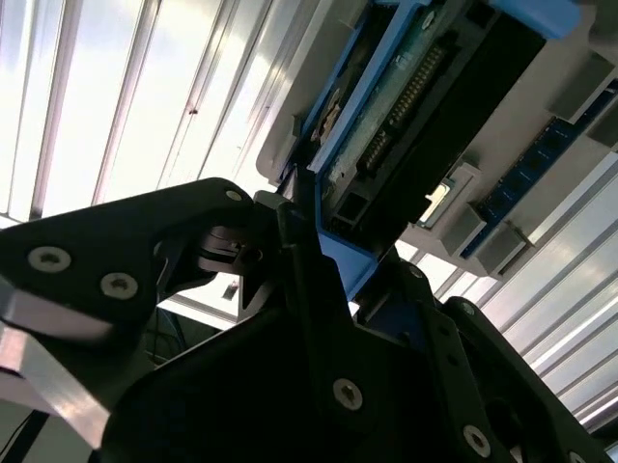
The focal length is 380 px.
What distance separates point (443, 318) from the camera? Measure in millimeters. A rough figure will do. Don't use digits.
One hundred one millimetres.
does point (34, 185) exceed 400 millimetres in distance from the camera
No.
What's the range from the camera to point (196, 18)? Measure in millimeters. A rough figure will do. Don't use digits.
Two hundred twenty millimetres.
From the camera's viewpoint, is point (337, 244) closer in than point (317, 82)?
Yes.
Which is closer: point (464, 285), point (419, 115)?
Point (419, 115).
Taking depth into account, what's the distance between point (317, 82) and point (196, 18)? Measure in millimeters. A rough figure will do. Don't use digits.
Seventy-eight millimetres.
